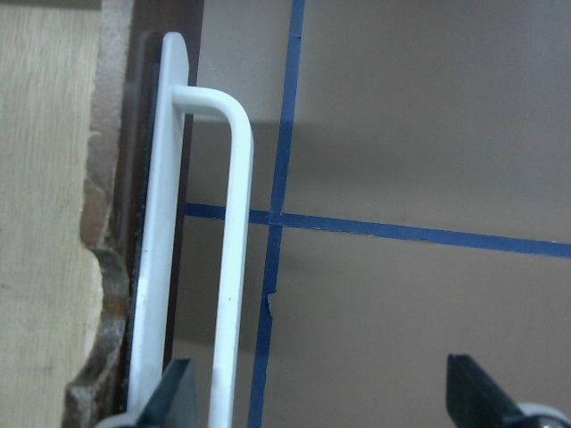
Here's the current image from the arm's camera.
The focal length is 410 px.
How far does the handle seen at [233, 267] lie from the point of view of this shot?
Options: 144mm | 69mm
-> 144mm
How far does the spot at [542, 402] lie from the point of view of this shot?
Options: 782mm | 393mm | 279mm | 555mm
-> 279mm
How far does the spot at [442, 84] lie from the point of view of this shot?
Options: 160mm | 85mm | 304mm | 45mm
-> 304mm
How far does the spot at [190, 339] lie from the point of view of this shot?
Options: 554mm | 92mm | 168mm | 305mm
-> 305mm
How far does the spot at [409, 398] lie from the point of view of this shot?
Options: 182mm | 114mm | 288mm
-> 288mm
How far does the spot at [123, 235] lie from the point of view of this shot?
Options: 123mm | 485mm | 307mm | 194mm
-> 123mm
